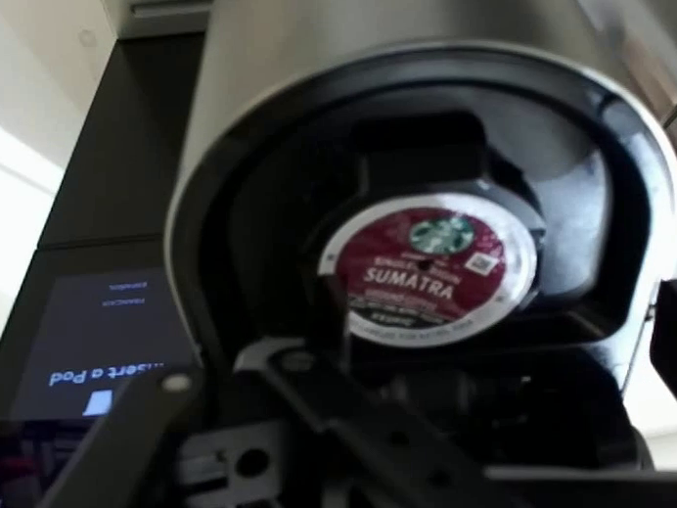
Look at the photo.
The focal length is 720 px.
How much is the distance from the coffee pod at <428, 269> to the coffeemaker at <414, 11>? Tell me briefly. Looks like 6.0 cm.
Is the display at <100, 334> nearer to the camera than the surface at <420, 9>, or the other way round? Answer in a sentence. I'd say the surface at <420, 9>.
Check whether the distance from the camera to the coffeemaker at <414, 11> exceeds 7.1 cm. Yes.
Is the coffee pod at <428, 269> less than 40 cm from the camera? Yes.
